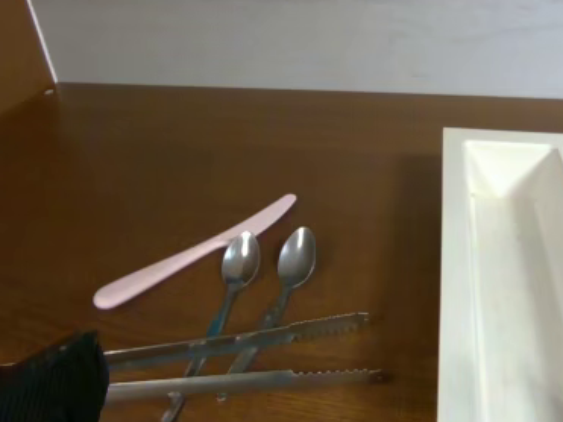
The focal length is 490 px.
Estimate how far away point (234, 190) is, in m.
0.450
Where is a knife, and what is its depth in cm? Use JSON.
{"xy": [122, 289], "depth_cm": 34.6}
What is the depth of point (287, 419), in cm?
26.2
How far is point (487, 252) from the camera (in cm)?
37.2
